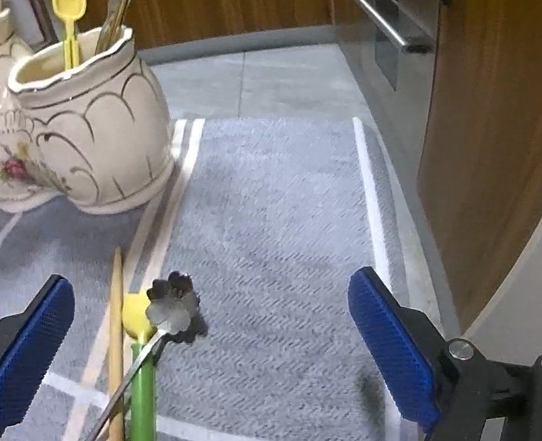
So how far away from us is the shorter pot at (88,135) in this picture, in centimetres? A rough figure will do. around 17 centimetres
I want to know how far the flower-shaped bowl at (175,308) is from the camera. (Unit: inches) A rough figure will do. around 6 inches
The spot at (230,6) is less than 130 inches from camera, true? yes
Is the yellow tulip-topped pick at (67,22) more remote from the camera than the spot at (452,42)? no
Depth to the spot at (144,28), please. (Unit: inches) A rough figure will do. around 57 inches
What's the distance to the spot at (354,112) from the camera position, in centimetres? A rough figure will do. around 116 centimetres
